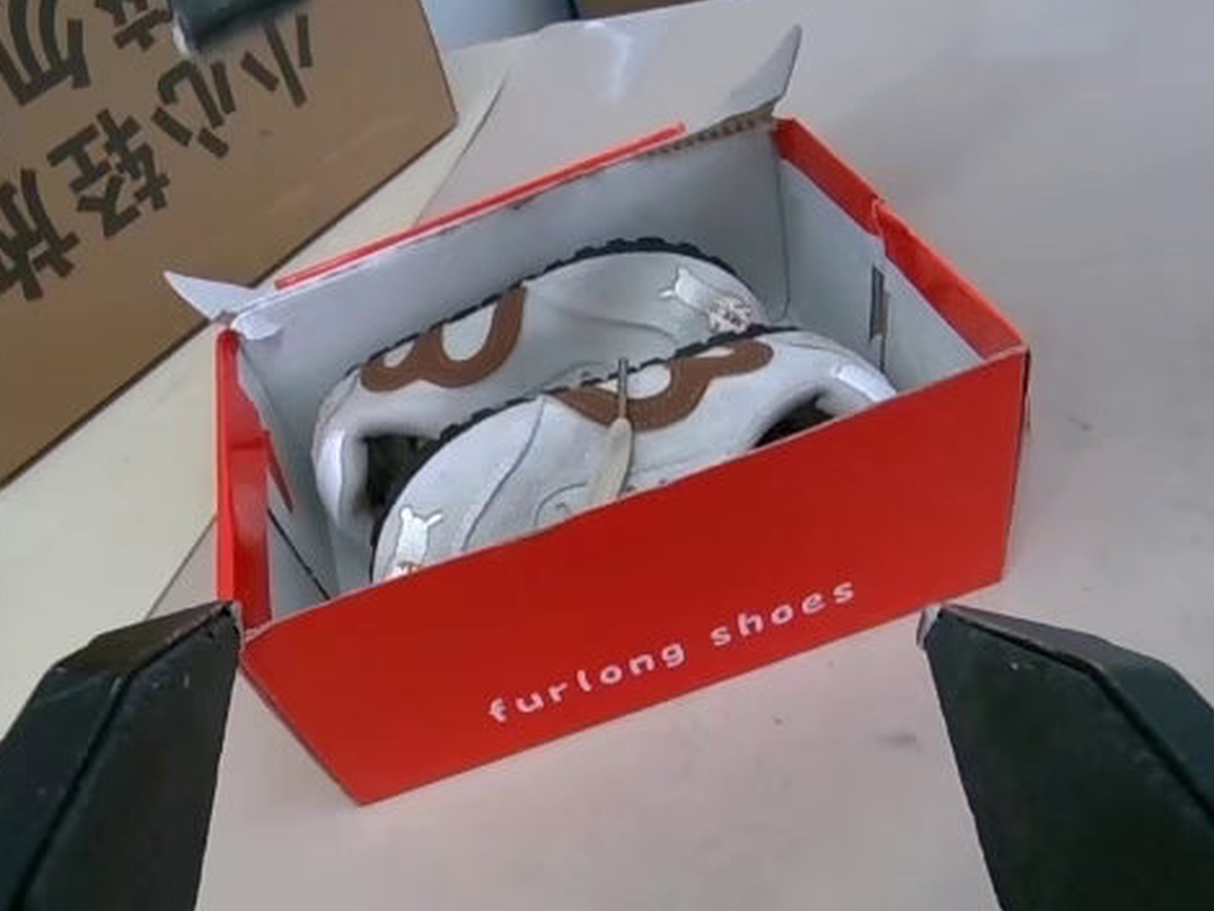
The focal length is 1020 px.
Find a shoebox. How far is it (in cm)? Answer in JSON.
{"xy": [412, 679], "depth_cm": 25.0}
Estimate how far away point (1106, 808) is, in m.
0.075
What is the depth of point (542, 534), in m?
0.221
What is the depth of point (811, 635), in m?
0.268
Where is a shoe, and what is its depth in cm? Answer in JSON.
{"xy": [550, 456], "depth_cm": 26.9}
